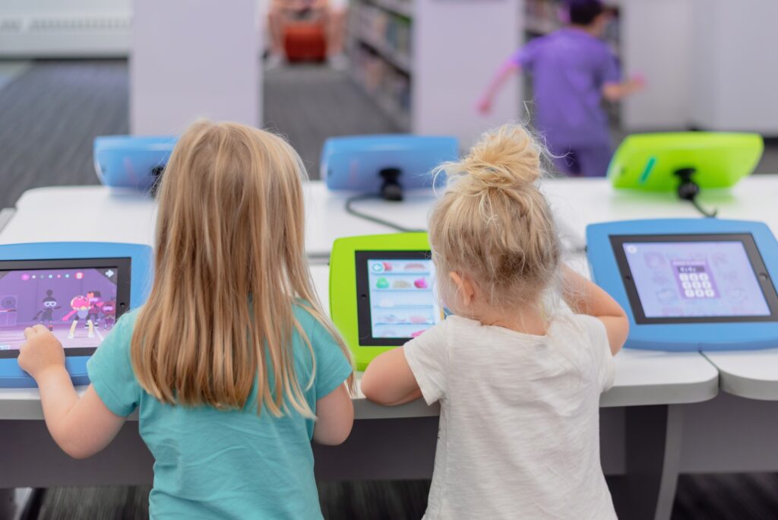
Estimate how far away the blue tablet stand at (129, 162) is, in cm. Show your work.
Endpoints: (93, 144), (175, 144)
Physical size ≈ 19.3 cm
Size in the image = 175 - 93 = 82 px
Focal length ≈ 1010 px
Distance = focal length · physical size / size in the image = 1010 · 19.3 / 82 = 237.7 cm
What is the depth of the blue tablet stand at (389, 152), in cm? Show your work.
Endpoints: (320, 158), (457, 158)
Physical size ≈ 33.0 cm
Size in the image = 457 - 320 = 137 px
Distance = focal length · physical size / size in the image = 1010 · 33.0 / 137 = 243.3 cm
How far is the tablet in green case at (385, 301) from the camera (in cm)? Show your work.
Endpoints: (362, 235), (362, 371)
Physical size ≈ 21.8 cm
Size in the image = 371 - 235 = 136 px
Distance = focal length · physical size / size in the image = 1010 · 21.8 / 136 = 161.9 cm
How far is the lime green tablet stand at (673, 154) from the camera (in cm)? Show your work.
Endpoints: (610, 162), (760, 161)
Physical size ≈ 35.5 cm
Size in the image = √((760 - 610)² + (162 - 161)²) = 150 px
Distance = focal length · physical size / size in the image = 1010 · 35.5 / 150 = 239.0 cm
